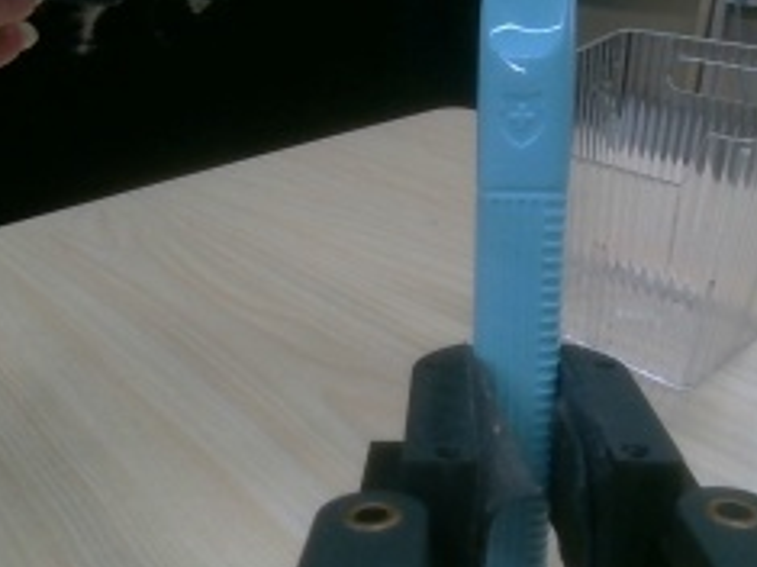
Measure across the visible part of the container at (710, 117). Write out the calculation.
Actual size ≈ 14.7 cm
Edges: (672, 385), (721, 43)
Size in pixels = √((721 − 672)² + (385 − 43)²) = 345 px
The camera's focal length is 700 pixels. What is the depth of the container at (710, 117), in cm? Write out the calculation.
Depth = focal length × actual size ÷ size in pixels = 700 × 14.7 ÷ 345 = 29.8 cm
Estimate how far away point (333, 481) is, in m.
0.246
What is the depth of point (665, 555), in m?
0.071
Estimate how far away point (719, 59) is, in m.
0.297
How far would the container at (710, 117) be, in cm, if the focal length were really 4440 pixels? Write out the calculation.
Depth = focal length × actual size ÷ size in pixels = 4440 × 14.7 ÷ 345 = 189.2 cm
